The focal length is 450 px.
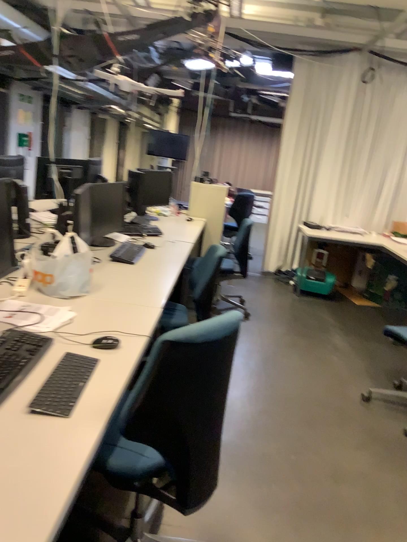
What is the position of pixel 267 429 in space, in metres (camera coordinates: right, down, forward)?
(0.35, 0.89, 2.49)

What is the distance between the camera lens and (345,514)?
196 centimetres

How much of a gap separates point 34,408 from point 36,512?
1.18 ft

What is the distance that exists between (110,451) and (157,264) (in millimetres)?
1543

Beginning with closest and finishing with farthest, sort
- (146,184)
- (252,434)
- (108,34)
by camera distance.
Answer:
(252,434) < (108,34) < (146,184)

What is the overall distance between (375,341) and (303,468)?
2152 millimetres

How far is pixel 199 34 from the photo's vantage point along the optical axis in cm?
284

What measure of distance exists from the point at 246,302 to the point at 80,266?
2.80m

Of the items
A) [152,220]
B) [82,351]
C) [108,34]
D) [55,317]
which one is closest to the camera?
[82,351]

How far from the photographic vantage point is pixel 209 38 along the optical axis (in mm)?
2826

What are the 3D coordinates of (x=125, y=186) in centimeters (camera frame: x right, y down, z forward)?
(-65, -68, 369)

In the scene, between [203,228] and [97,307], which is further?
[203,228]

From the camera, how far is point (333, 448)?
2.41 metres

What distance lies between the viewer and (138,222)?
366cm

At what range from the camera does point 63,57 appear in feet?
11.5

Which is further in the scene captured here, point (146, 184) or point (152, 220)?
point (146, 184)

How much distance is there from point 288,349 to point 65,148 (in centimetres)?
257

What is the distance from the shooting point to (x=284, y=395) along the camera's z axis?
289cm

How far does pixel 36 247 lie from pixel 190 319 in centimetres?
122

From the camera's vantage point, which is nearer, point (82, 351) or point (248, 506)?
point (82, 351)

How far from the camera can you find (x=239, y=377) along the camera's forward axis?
10.1 feet

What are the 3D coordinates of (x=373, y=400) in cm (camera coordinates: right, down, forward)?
(111, 86, 296)

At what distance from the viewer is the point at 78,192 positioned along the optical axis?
7.78ft
